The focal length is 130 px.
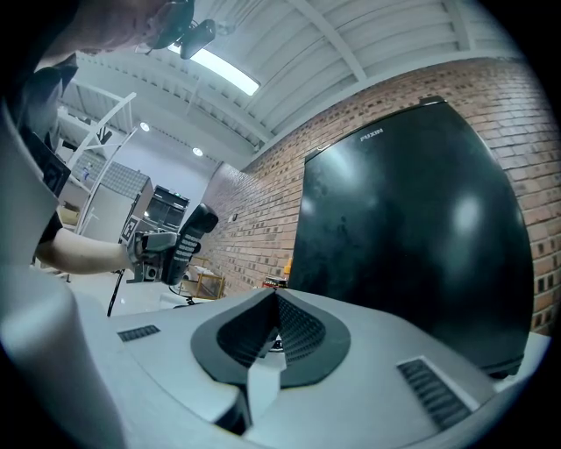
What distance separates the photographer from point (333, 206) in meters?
0.246

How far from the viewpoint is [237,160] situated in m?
2.193

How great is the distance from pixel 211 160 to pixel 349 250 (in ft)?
20.451

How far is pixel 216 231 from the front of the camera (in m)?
2.129

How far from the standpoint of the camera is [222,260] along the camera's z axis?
152.4 centimetres

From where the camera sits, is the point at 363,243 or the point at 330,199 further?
the point at 330,199

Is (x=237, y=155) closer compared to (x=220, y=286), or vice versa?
(x=220, y=286)

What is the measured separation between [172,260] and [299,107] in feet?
7.132

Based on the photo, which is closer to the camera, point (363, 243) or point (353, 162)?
point (363, 243)

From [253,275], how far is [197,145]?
7.867ft

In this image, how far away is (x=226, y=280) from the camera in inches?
50.46

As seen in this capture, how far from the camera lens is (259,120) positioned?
1769 millimetres

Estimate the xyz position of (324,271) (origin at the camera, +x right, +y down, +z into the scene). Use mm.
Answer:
(76, 82, 214)

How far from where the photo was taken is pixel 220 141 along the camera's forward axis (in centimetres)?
185.4

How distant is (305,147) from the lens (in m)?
1.107

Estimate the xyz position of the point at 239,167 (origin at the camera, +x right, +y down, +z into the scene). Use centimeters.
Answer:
(-78.4, -107.1, 237.5)

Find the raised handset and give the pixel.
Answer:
(190, 229)

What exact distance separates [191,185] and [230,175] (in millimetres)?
2845
